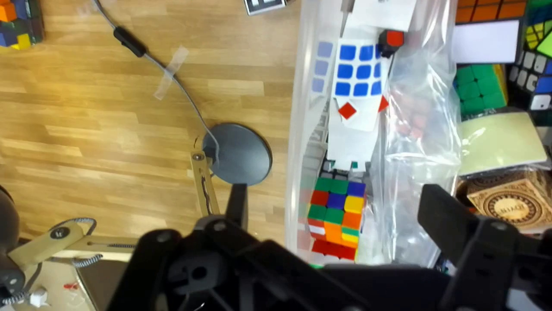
### Tell me the distance from the viewpoint to pixel (337, 268).
9.4 centimeters.

### Does pixel (93, 257) appear deeper in the image than pixel (255, 201)? Reply YES or NO.
NO

### the camera and pixel (384, 164) more than 29 centimeters apart? Reply YES or NO.
YES

### Determine whether pixel (24, 182) is positioned at a distance of less than 60 centimeters from the camera. Reply YES or NO.
NO

### Determine whether pixel (286, 142) is located at a distance greater than 140 centimeters from the camera. Reply YES or NO.
NO

